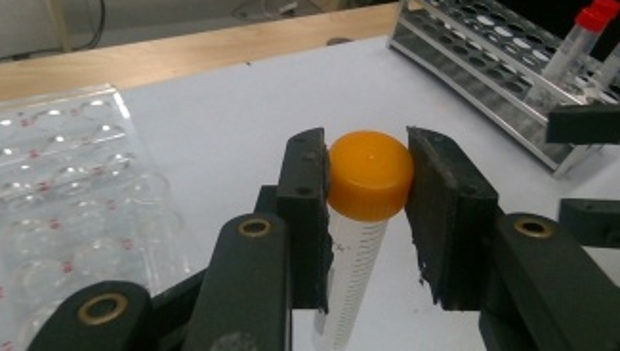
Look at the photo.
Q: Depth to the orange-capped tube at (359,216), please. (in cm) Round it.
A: Around 10 cm.
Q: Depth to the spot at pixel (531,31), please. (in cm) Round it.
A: Around 42 cm.
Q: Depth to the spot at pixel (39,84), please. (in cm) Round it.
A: Around 38 cm.
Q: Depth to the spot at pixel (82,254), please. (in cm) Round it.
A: Around 18 cm.
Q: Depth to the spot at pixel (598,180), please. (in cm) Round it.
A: Around 39 cm.
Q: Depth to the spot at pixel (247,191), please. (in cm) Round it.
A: Around 31 cm.
